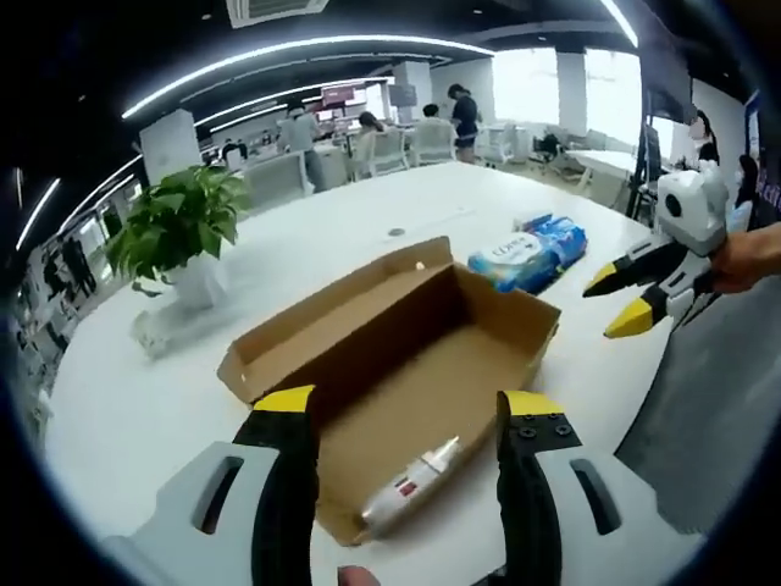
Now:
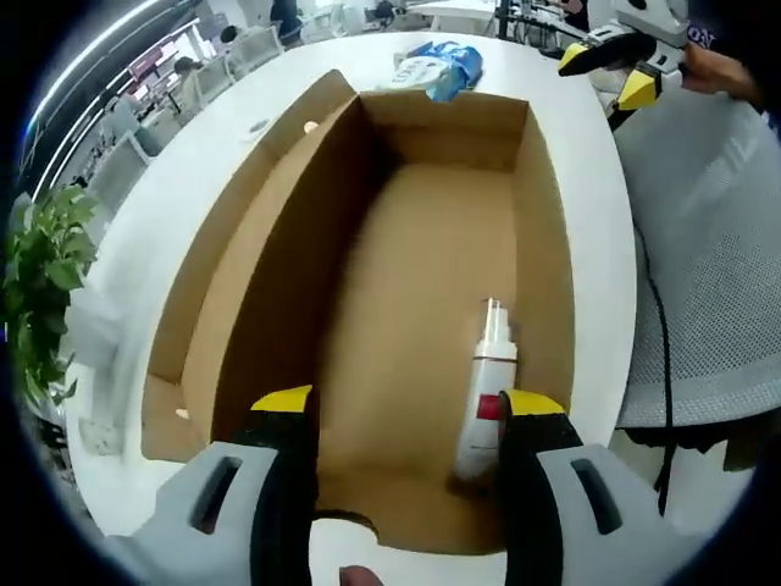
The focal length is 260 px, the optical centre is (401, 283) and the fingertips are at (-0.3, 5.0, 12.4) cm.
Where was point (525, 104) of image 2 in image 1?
[557, 313]
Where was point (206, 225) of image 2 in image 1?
[322, 292]
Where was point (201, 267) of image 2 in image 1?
[301, 318]
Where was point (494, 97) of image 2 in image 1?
[539, 301]
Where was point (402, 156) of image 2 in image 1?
[470, 317]
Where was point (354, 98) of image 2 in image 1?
[449, 264]
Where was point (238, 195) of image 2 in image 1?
[353, 284]
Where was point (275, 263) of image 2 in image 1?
[347, 350]
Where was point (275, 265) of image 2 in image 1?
[346, 351]
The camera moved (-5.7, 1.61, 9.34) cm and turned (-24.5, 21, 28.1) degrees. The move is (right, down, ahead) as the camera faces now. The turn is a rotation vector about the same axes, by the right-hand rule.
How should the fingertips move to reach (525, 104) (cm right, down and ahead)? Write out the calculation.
Match in image 1: (557, 313)
Lens distortion: too large to triangulate
Depth by eye: about 16.1 cm
Right of the camera: about 10.4 cm
Down from the camera: about -15.1 cm
Offset = (right, down, depth) - fingertips = (10.4, -15.1, 16.1) - (-0.3, 5.0, 12.4) = (10.7, -20.1, 3.7) cm
Between the fingers? no
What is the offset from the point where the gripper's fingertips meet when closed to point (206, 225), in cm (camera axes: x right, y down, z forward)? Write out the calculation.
Match in image 1: (322, 292)
Lens distortion: too large to triangulate
Depth by eye: about 21.0 cm
Right of the camera: about -20.4 cm
Down from the camera: about -6.1 cm
Offset = (right, down, depth) - fingertips = (-20.4, -6.1, 21.0) - (-0.3, 5.0, 12.4) = (-20.1, -11.1, 8.6) cm
Between the fingers? no
